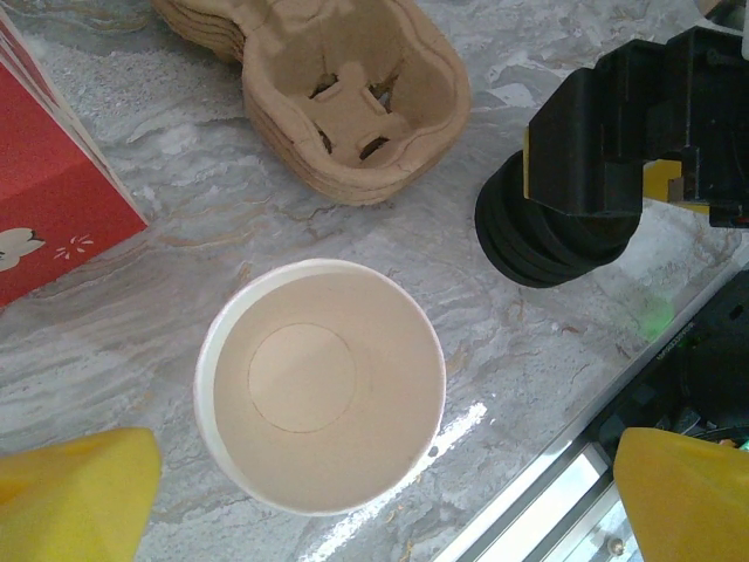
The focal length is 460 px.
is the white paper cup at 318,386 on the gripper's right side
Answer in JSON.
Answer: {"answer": false}
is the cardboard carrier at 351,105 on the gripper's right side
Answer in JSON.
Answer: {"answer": false}
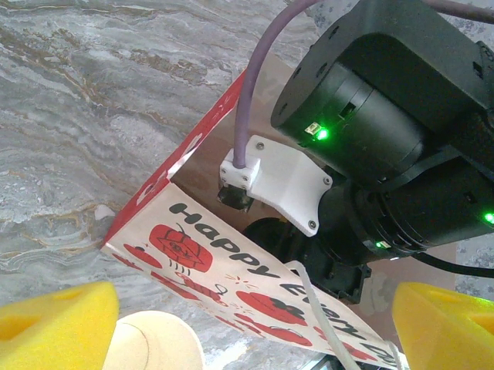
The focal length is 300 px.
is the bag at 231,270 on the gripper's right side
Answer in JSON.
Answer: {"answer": false}
